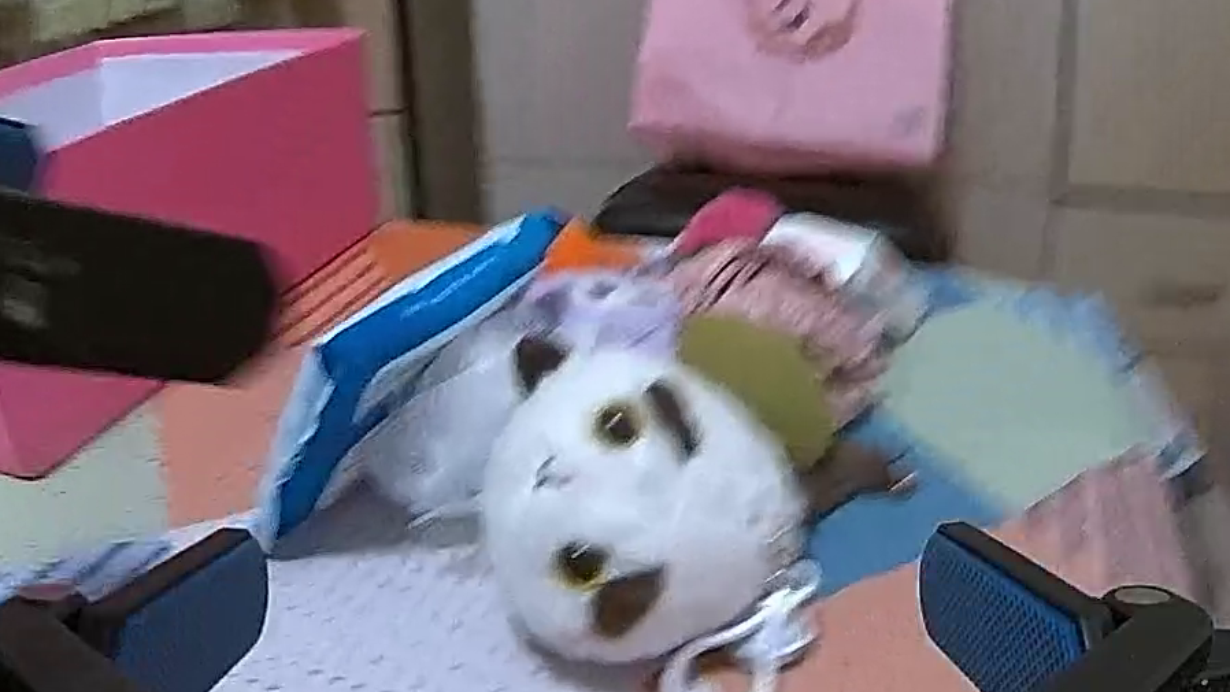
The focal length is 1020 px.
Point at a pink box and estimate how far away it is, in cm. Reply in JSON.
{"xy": [232, 132], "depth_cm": 42.6}
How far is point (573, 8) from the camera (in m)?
1.178
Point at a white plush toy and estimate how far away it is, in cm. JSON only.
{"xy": [643, 509], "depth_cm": 21.6}
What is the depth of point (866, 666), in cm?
24.1
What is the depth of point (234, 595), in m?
0.116
